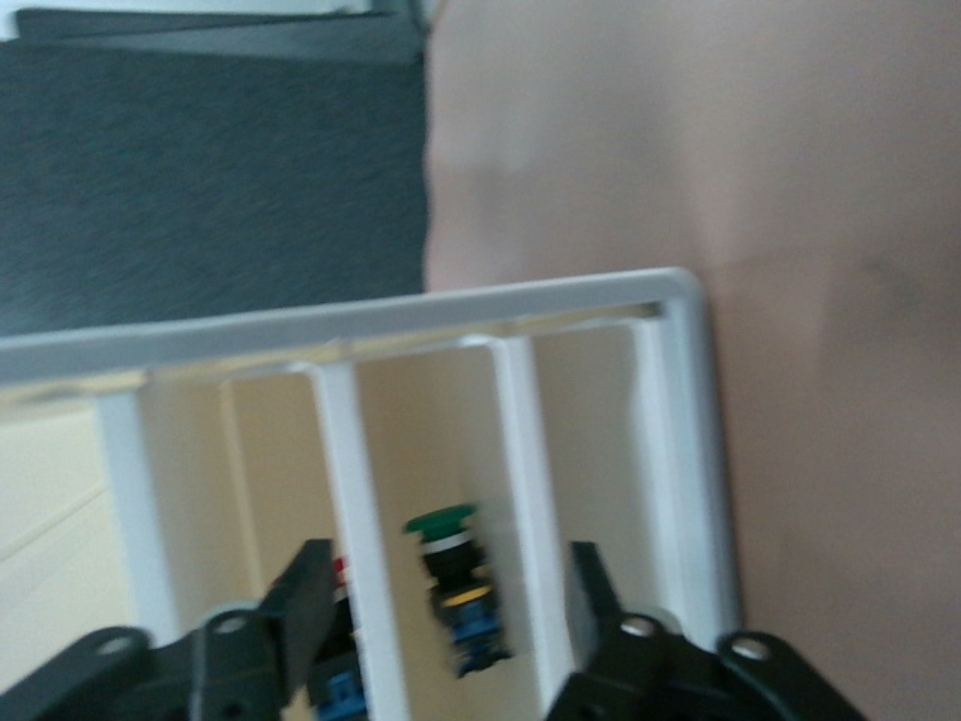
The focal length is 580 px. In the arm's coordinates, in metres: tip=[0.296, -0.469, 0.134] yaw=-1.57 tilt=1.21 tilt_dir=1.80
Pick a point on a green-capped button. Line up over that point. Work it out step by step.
Green-capped button: pixel (458, 586)
Going straight down, the gripper lands at: (809, 490)
Gap right in the picture ≈ -0.097 m
Gap up in the picture ≈ -0.079 m
Picture right, in the arm's axes = (cos(yaw), sin(yaw)) = (cos(-1.57), sin(-1.57)) = (0.001, -1.000)
Picture up, in the arm's axes = (-sin(yaw), cos(yaw)) = (1.000, 0.001)
Move = gap right × picture right + gap up × picture up = -0.097 × (0.001, -1.000) + (-0.079) × (1.000, 0.001) = (-0.079, 0.097) m
Goal = tip + move = (0.296, -0.469) + (-0.079, 0.097) = (0.217, -0.372) m
Distance to move = √((-0.079)² + 0.097²) = 0.125 m
Already lined up (within 0.02 m)? 0.125 ≥ 0.02, so no
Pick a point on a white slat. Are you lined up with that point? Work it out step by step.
White slat: pixel (518, 496)
Going straight down, the gripper lands at: (809, 490)
Gap right in the picture ≈ -0.054 m
Gap up in the picture ≈ -0.009 m
Picture right, in the arm's axes = (cos(yaw), sin(yaw)) = (cos(-1.57), sin(-1.57)) = (0.001, -1.000)
Picture up, in the arm's axes = (-sin(yaw), cos(yaw)) = (1.000, 0.001)
Move = gap right × picture right + gap up × picture up = -0.054 × (0.001, -1.000) + (-0.009) × (1.000, 0.001) = (-0.009, 0.054) m
Goal = tip + move = (0.296, -0.469) + (-0.009, 0.054) = (0.287, -0.415) m
Distance to move = √((-0.009)² + 0.054²) = 0.055 m
Lined up (within 0.02 m)? 0.055 ≥ 0.02, so no
